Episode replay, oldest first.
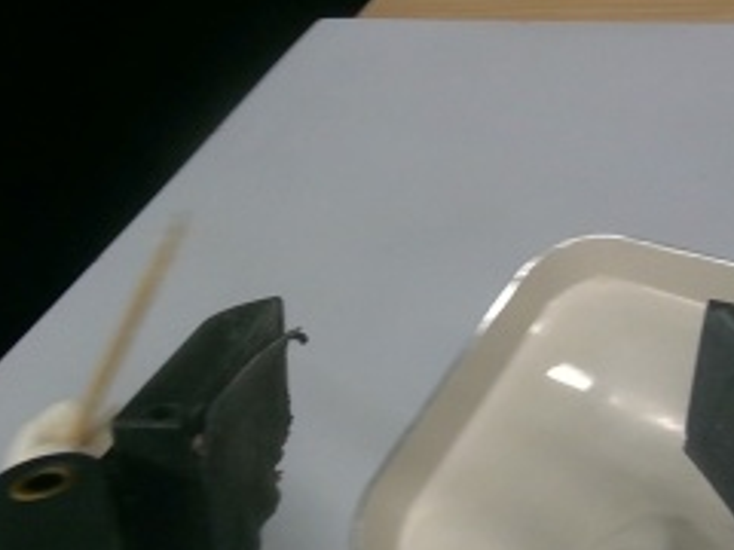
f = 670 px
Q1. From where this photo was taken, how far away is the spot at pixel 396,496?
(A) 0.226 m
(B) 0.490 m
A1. (A)

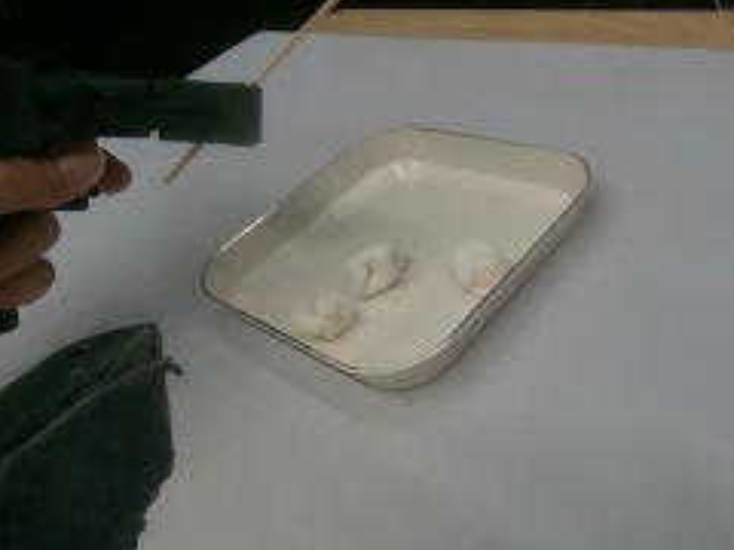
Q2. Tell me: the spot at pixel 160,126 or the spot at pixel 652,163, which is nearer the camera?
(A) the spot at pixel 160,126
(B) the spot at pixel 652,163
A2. (A)

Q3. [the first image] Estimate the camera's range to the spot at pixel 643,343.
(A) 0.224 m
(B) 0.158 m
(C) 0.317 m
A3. (A)

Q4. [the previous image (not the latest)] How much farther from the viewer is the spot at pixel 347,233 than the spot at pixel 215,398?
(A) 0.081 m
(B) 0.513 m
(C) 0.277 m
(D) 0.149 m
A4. (C)

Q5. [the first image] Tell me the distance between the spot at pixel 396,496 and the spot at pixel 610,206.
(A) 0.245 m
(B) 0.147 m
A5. (B)

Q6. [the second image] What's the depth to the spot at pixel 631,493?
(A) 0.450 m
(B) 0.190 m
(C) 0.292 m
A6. (B)

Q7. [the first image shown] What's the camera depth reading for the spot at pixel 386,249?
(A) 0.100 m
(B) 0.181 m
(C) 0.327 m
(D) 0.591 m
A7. (C)

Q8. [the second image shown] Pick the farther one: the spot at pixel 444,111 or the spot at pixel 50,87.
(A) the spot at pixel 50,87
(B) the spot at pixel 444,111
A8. (B)

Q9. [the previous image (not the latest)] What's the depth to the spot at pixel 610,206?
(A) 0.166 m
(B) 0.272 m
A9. (B)

